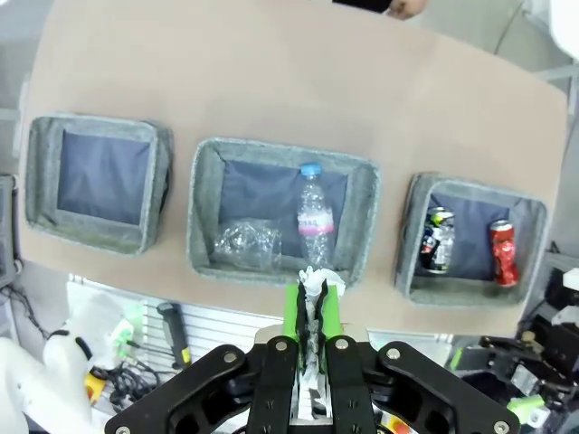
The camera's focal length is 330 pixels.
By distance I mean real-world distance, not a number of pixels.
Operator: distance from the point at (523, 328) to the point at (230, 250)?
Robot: About 1809 mm
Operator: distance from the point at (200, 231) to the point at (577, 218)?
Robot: About 2148 mm
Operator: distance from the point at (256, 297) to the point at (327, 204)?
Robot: About 223 mm
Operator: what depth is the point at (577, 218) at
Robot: About 1489 mm
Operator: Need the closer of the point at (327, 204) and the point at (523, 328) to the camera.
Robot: The point at (327, 204)
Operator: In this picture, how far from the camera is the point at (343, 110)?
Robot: About 540 mm
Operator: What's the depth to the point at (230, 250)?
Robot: About 565 mm
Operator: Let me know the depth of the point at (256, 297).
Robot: About 604 mm
